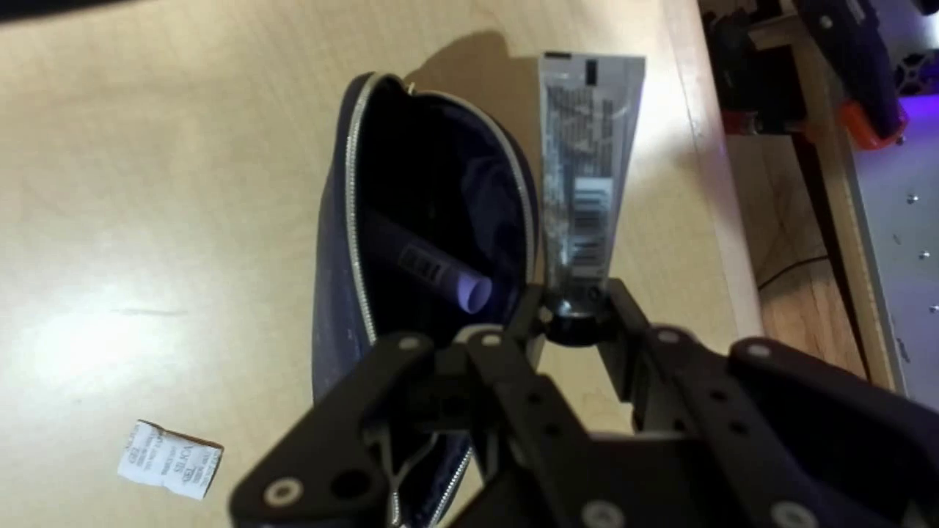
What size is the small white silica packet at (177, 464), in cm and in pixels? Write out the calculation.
Physical span ≈ 5.1 cm
Endpoints: (125, 447), (212, 476)
Span in the image = √((212 − 125)² + (476 − 447)²) = 92 px
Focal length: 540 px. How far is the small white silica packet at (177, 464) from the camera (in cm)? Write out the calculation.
Distance = focal length × physical span ÷ span in the image = 540 × 5.1 ÷ 92 = 29.9 cm
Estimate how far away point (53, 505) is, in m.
0.307
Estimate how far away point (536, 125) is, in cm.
30.8
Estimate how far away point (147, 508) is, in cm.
31.5
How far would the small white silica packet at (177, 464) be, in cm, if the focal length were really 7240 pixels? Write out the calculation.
Distance = focal length × physical span ÷ span in the image = 7240 × 5.1 ÷ 92 = 401.3 cm
